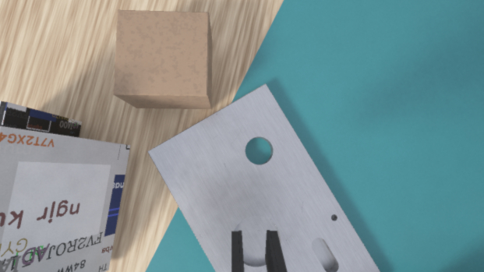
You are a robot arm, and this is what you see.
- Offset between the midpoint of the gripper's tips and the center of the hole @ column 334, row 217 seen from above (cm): 7.4
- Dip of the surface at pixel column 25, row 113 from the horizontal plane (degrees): 90
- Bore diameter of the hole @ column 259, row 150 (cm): 2.3
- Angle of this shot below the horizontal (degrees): 83
